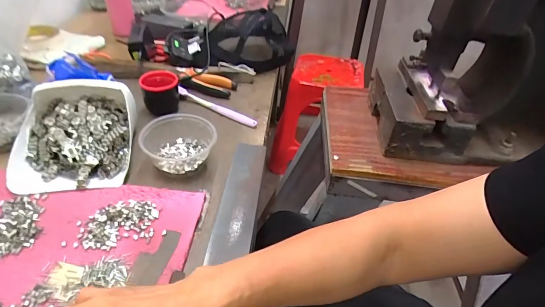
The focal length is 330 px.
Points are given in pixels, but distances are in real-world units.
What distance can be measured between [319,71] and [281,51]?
0.697 m

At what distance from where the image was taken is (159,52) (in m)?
0.767

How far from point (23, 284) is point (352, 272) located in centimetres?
33.1

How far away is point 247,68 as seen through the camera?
68.2cm

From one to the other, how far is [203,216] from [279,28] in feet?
1.824

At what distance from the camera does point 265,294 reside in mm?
292

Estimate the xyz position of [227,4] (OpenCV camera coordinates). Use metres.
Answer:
(-0.145, -0.480, 1.058)

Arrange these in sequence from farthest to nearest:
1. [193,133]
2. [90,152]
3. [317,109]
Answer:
1. [317,109]
2. [193,133]
3. [90,152]

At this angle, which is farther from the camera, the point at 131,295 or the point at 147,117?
the point at 147,117

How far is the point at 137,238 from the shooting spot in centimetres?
37.8

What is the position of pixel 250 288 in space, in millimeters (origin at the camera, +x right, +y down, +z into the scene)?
(-19, 116, 285)

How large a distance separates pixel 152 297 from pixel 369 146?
47.3 cm

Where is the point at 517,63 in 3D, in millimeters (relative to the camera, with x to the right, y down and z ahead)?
(374, -138, 529)

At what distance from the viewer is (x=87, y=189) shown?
16.81 inches

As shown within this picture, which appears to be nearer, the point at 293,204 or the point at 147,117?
the point at 147,117

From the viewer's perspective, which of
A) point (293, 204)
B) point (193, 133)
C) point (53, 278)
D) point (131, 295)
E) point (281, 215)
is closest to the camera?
point (131, 295)

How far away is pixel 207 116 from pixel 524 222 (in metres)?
0.479

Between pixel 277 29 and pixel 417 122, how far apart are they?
0.419 meters

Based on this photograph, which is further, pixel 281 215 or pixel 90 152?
pixel 281 215

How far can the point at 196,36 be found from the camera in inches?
29.72

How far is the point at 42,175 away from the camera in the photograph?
0.431 meters

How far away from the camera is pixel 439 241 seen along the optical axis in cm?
30.1

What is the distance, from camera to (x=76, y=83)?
474 mm
